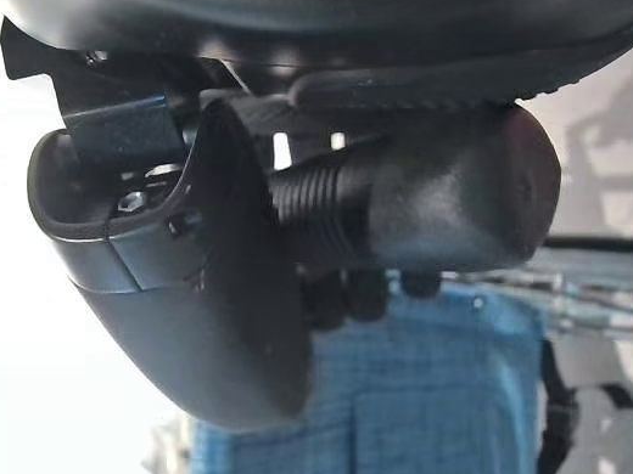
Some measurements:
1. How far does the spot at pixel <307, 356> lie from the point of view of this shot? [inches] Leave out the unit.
3.8
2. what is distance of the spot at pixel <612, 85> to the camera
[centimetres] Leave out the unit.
62.5
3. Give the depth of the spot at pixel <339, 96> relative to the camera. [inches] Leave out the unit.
2.4
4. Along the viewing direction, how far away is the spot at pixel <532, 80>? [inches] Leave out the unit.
2.5
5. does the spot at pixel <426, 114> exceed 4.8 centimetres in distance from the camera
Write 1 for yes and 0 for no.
1
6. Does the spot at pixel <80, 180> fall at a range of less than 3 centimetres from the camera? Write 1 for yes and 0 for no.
0
